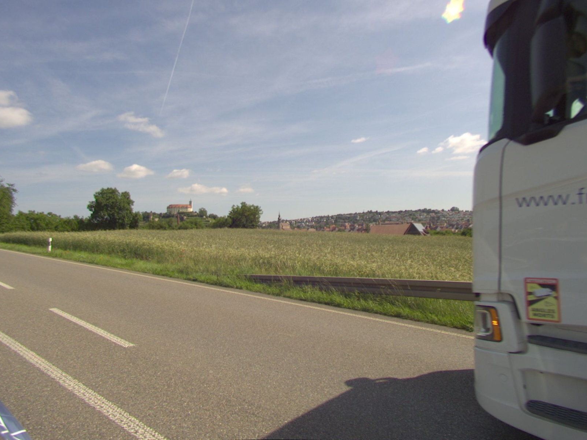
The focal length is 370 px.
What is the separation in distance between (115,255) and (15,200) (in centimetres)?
7082

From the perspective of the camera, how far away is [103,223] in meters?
70.2

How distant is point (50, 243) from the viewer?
26.8 m

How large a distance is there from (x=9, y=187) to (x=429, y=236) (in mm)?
80373

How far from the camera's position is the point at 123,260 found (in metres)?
18.0

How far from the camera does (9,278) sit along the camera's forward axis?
10.8 meters

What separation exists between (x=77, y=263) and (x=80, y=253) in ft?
16.3

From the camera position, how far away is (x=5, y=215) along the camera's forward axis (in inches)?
2309

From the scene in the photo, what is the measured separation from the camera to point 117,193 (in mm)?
69105

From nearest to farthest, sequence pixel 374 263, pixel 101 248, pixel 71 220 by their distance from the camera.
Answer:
pixel 374 263 < pixel 101 248 < pixel 71 220

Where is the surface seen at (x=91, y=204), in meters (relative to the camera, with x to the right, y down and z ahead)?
(-37.87, -2.79, 67.33)

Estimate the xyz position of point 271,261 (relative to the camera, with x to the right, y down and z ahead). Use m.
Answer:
(-0.81, 1.48, 13.44)

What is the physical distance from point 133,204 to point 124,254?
5933 cm

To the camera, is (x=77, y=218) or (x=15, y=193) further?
(x=15, y=193)

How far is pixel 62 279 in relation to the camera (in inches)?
414

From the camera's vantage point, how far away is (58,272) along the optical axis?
12.7m

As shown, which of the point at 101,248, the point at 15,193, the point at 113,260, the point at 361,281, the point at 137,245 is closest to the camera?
the point at 361,281

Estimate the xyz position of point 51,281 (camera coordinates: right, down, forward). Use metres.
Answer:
(-6.93, 1.72, 10.24)

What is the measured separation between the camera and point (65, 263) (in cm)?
1689

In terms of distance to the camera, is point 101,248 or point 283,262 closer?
point 283,262

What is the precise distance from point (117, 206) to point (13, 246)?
38.0m

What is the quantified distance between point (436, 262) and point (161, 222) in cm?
7269
